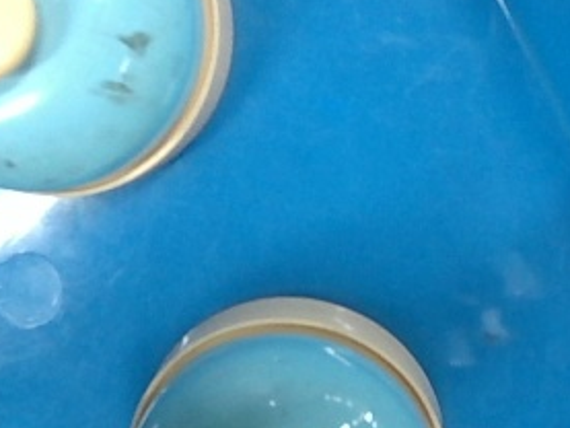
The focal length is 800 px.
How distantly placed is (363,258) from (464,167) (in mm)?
28

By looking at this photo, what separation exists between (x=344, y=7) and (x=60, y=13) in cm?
5.8

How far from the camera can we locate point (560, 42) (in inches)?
5.62

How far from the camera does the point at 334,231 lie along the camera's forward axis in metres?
0.163

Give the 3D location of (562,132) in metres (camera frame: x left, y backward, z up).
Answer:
(-0.055, -0.155, 0.016)

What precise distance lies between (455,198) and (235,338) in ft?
0.170

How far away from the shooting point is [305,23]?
0.512 ft

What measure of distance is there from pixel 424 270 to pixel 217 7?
67 mm

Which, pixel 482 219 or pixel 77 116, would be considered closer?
pixel 77 116

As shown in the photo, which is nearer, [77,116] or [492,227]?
[77,116]

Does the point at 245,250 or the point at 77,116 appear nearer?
the point at 77,116

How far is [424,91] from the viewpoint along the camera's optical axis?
0.156 meters

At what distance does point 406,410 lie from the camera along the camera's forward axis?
0.465ft

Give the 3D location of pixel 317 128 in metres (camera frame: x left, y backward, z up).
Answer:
(-0.007, -0.159, 0.017)

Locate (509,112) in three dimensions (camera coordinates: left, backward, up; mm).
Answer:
(-45, -155, 20)

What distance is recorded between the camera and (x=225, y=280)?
0.167m

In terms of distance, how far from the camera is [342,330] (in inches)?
5.99

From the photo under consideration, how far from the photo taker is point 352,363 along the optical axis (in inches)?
5.57

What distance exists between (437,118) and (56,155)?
0.072 metres

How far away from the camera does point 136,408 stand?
160 mm
